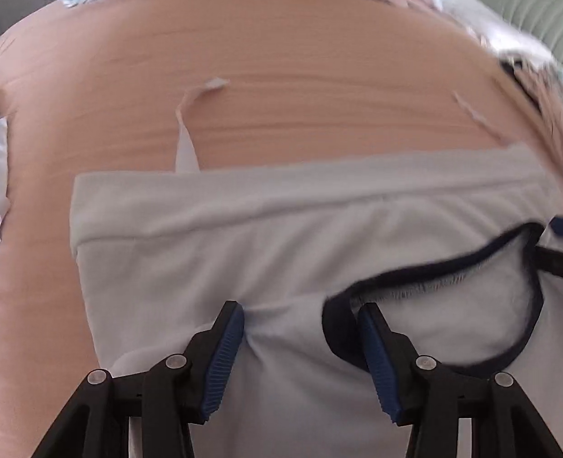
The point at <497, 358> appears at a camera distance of eleven centimetres.
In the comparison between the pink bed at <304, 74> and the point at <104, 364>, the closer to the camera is the point at <104, 364>.
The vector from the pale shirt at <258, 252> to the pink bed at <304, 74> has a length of seventeen centimetres.
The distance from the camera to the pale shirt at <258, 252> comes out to thirteen centimetres.
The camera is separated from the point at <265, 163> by sixteen centimetres.
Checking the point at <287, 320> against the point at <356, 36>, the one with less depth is the point at <287, 320>.
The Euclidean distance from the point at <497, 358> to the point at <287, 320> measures twelve centimetres.
